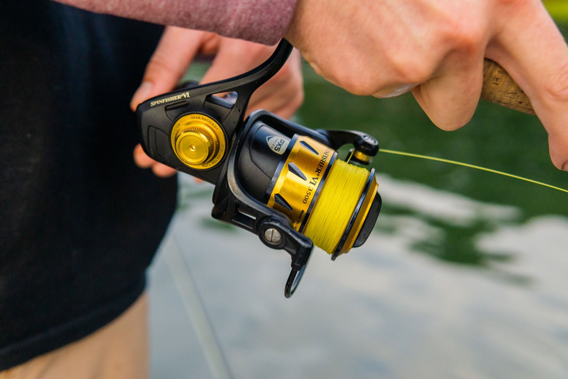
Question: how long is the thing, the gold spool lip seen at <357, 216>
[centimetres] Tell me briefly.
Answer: It's 5.4 cm long.

